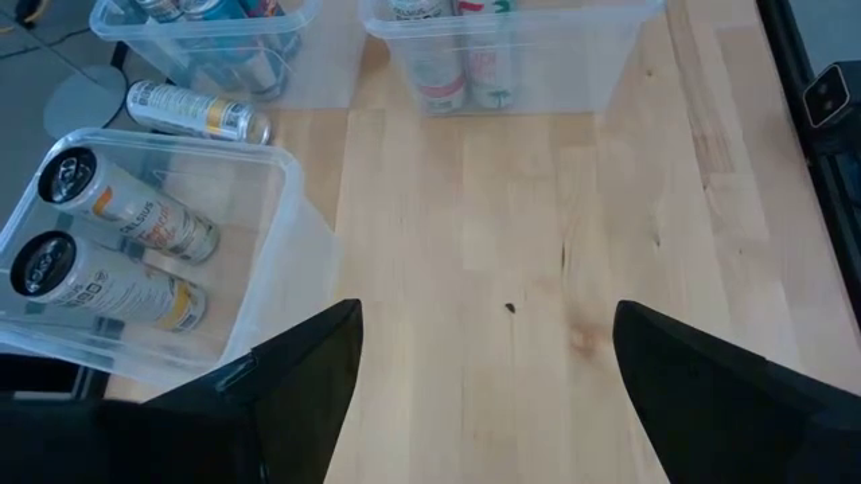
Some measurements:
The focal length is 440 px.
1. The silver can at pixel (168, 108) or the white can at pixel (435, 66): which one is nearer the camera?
Pretty sure it's the white can.
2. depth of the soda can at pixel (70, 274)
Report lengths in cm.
Roughly 32 cm from the viewpoint.
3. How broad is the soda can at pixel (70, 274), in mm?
54 mm, roughly.
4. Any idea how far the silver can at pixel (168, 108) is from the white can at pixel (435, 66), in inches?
Roughly 12 in.
